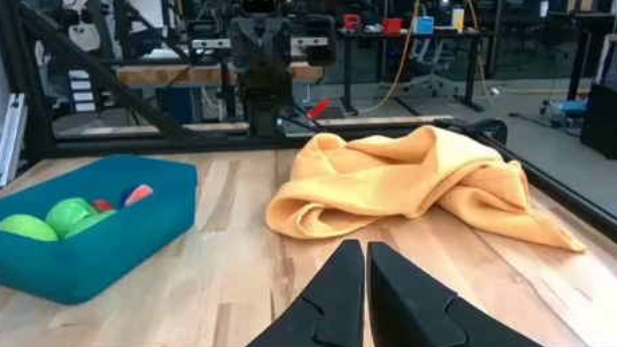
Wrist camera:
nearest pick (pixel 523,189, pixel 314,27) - pixel 523,189
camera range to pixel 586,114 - 331.0 cm
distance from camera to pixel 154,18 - 260.8 cm
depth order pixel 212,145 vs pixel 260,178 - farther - pixel 212,145
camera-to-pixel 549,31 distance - 482.9 cm
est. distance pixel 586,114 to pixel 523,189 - 347.0 cm
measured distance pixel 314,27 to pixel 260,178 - 22.0 cm
